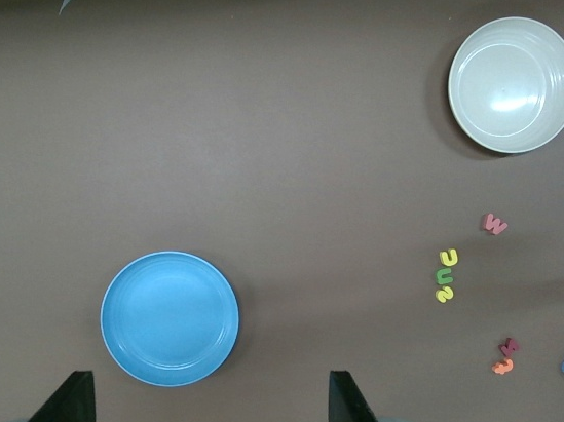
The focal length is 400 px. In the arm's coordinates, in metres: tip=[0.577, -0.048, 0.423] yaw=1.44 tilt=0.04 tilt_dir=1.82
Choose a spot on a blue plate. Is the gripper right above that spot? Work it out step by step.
Blue plate: at (170, 320)
Where the gripper would land: (221, 248)
Error right in the picture ≈ -0.079 m
Error up in the picture ≈ -0.105 m
Picture right, in the arm's axes = (cos(yaw), sin(yaw)) = (cos(1.44), sin(1.44)) = (0.130, 0.991)
Picture up, in the arm's axes = (-sin(yaw), cos(yaw)) = (-0.991, 0.130)
Move = error right × picture right + error up × picture up = -0.079 × (0.130, 0.991) + (-0.105) × (-0.991, 0.130) = (0.094, -0.092) m
New position = tip + move = (0.577, -0.048) + (0.094, -0.092) = (0.671, -0.140) m
Length of the move = √(0.094² + (-0.092)²) = 0.132 m
Lined up (within 0.02 m)? 0.132 ≥ 0.02, so no
